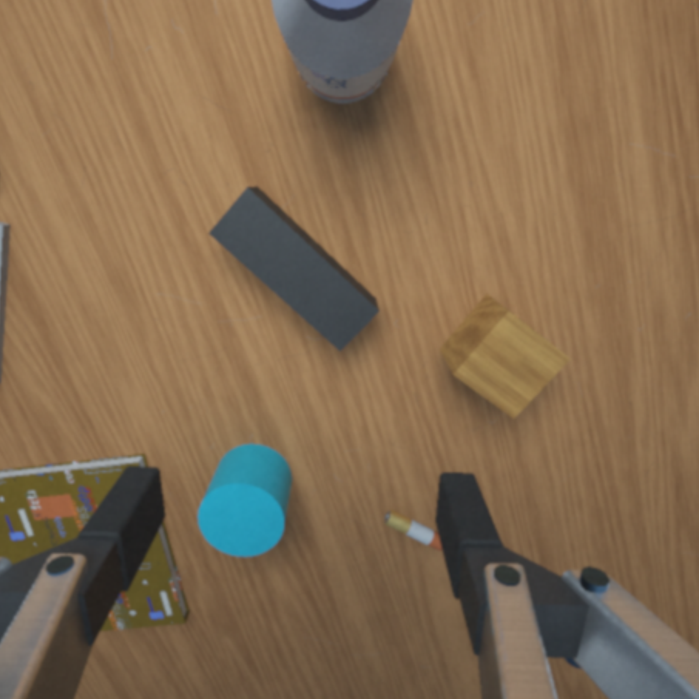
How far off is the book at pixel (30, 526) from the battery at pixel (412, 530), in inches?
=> 10.2
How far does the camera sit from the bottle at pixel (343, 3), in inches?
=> 6.1
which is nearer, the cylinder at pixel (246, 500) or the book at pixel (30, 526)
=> cylinder
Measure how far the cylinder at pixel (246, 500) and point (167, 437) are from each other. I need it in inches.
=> 3.0
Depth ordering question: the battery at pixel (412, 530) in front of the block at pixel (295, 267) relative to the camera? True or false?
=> False
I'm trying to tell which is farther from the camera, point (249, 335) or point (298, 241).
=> point (249, 335)
